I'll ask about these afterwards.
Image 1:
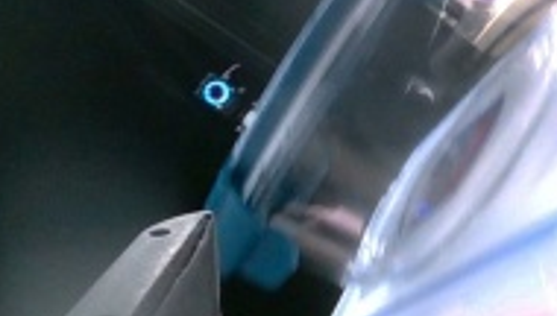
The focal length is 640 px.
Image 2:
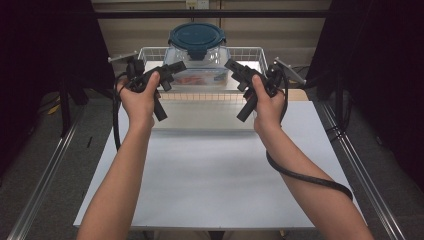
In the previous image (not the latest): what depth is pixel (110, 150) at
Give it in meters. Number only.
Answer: 1.49
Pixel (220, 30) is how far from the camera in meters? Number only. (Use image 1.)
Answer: 1.56
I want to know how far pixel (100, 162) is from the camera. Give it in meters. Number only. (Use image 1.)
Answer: 1.47
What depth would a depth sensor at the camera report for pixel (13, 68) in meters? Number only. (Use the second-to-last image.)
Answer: 1.49
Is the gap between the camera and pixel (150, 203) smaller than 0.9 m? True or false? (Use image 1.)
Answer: false
